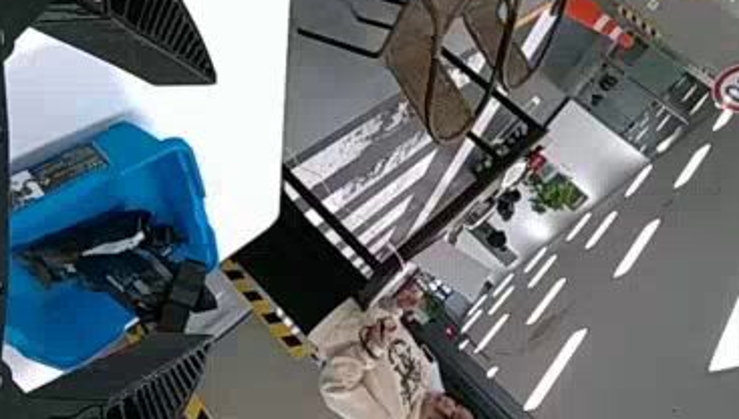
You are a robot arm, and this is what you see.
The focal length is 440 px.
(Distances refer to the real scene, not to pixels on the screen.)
Query: For the log: distance between the spot at pixel (572, 389) and the spot at pixel (637, 57)?
Result: about 7.82 m
Query: What's the as-the-crow-flies distance from the spot at pixel (482, 415) to the spot at pixel (234, 347)?
Result: about 1.47 m
Query: what depth is the spot at pixel (55, 123) at
Result: about 0.39 m
Query: Is the spot at pixel (572, 389) less than 2 m out from the lens? (yes/no)
Result: no
Query: which one is more distant the spot at pixel (725, 208) or the spot at pixel (482, 415)
Result: the spot at pixel (725, 208)
Query: At what distance from the camera does the spot at pixel (611, 117) appear?
Result: about 9.39 m
Query: I'd like the distance from the camera to the spot at pixel (637, 57).
Result: about 9.05 m
Query: What's the depth to the spot at pixel (234, 347)?
Result: about 2.60 m
